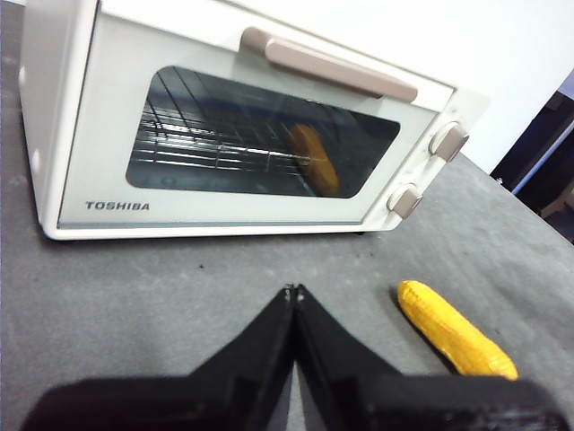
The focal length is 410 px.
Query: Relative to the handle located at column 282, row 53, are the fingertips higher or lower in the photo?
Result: Lower.
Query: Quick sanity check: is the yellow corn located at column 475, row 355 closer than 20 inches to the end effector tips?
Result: Yes.
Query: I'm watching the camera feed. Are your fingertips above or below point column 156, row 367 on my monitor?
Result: Above.
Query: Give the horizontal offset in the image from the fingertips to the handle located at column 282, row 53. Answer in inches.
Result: 0.3 left
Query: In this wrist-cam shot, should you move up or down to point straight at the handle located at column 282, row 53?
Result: up
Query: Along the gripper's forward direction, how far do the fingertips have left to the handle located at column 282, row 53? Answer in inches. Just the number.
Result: 5.6
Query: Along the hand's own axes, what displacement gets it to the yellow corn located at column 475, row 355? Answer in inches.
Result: 6.3 right, then 6.8 down, then 7.6 forward
